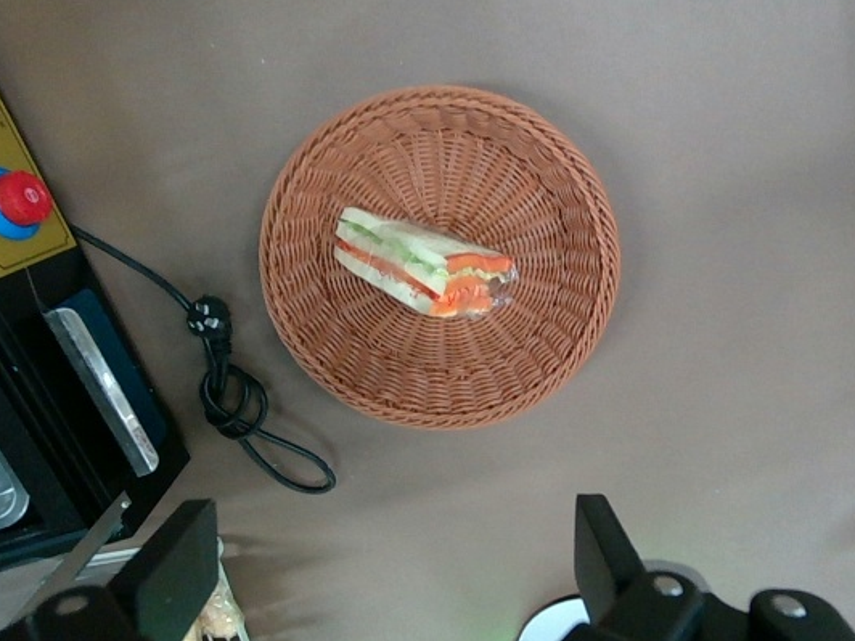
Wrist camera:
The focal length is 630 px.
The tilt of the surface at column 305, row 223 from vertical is 32°.
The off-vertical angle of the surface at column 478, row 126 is 31°.
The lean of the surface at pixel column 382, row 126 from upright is 30°.
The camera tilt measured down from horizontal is 68°.
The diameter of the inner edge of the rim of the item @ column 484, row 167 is 27.3 cm.
